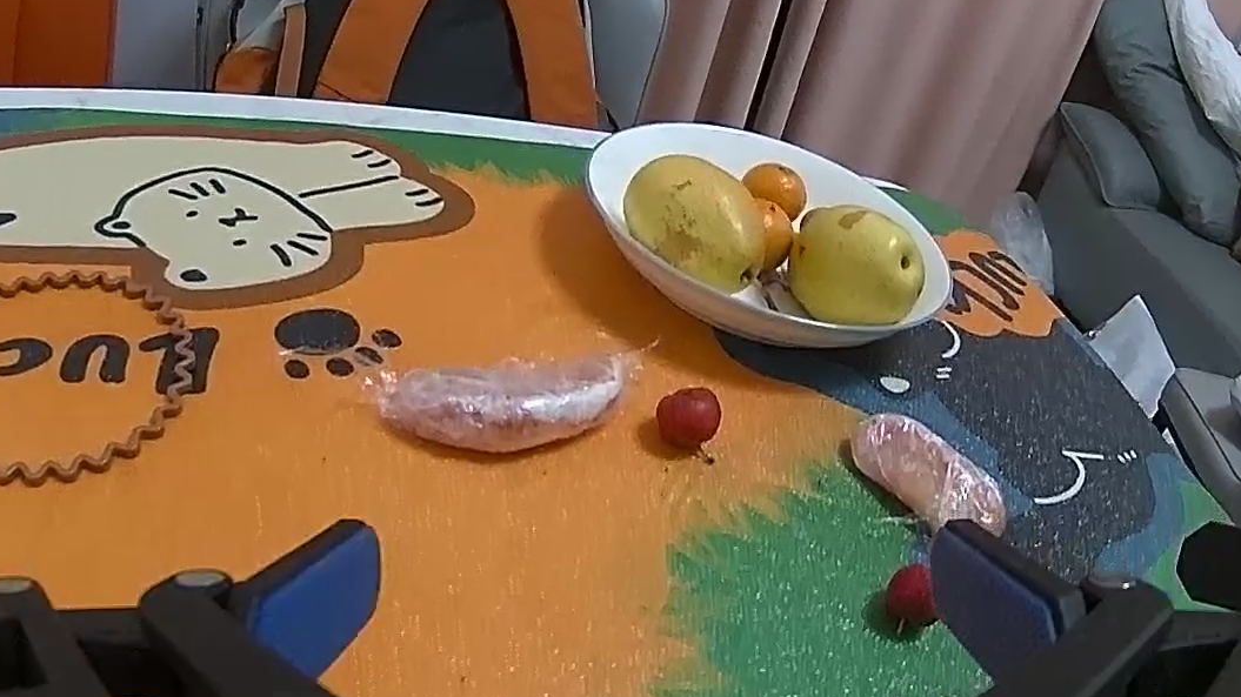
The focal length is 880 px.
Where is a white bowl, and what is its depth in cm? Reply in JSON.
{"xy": [749, 314], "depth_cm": 38.4}
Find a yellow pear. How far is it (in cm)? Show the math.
Location: (854, 266)
Endpoints: (790, 255), (925, 277)
Size in pixels = sqrt((925 - 790)^2 + (277 - 255)^2) = 137 px
Physical size: about 6.7 cm
Depth = focal length * physical size / size in pixels = 880 * 6.7 / 137 = 43.0 cm
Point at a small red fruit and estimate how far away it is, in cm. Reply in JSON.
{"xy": [906, 595], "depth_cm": 29.4}
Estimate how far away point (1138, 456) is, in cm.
43.4
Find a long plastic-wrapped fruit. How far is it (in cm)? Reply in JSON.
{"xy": [919, 468], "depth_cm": 35.2}
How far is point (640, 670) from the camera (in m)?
0.262
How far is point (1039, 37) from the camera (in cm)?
184.7
